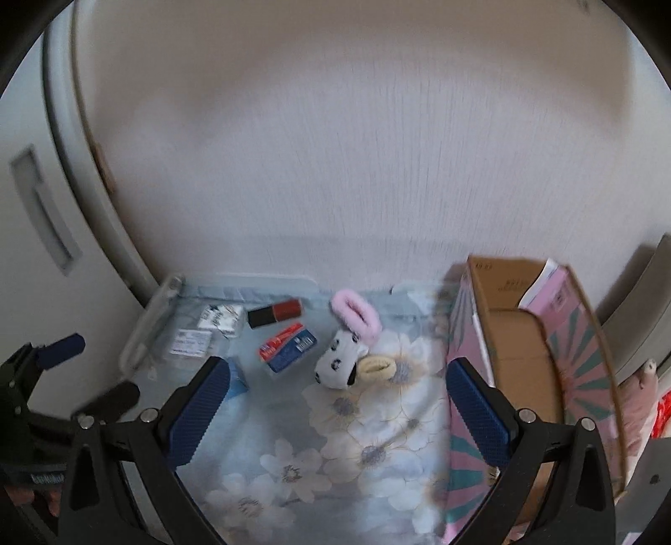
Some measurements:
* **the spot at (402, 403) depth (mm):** 252
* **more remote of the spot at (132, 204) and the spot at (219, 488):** spot at (132, 204)
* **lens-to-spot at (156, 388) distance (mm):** 264
